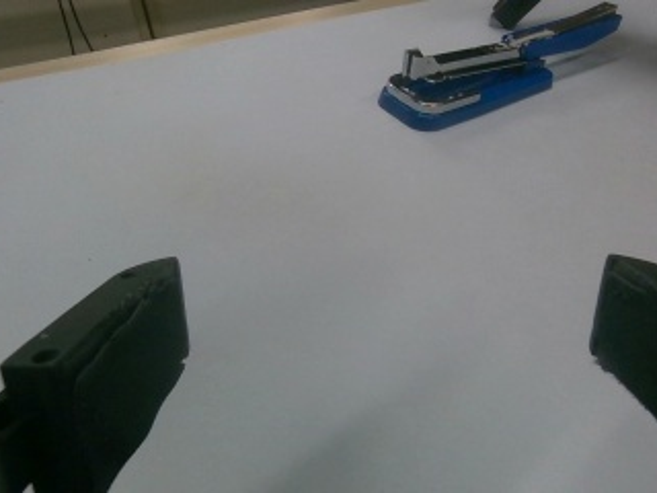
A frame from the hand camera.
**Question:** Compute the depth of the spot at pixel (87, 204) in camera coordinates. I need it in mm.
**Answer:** 237 millimeters.

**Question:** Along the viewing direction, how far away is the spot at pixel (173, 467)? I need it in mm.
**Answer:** 142 millimeters.

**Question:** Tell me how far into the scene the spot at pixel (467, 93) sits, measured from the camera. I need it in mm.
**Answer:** 293 millimeters.

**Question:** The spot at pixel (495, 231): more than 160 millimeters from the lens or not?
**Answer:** Yes.

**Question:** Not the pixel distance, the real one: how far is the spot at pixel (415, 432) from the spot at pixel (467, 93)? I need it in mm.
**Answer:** 227 millimeters.

